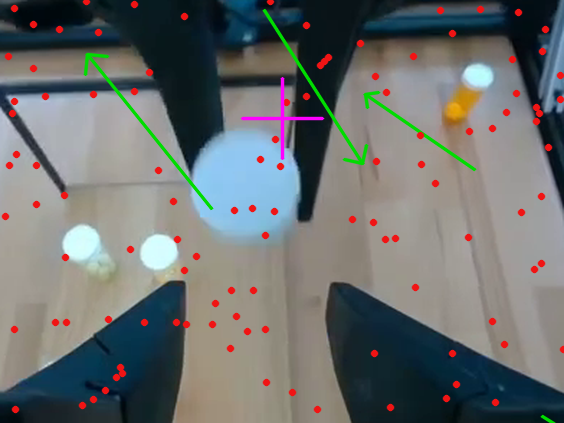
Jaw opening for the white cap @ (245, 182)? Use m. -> 0.027 m
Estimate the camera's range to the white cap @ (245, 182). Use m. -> 0.117 m
